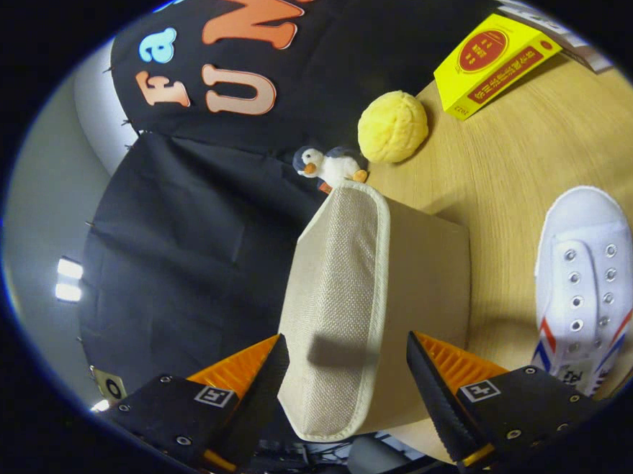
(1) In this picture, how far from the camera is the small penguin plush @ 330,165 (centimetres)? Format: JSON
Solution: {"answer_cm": 62.6}
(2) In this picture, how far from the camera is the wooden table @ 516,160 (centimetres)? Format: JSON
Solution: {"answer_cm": 18.1}
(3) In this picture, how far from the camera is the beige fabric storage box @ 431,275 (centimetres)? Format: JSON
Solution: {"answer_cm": 19.1}
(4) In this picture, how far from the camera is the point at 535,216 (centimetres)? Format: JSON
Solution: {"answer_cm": 15.0}
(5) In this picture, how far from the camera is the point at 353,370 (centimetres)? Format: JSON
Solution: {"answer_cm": 13.0}
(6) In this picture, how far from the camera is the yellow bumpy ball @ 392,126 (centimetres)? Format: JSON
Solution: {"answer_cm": 35.7}
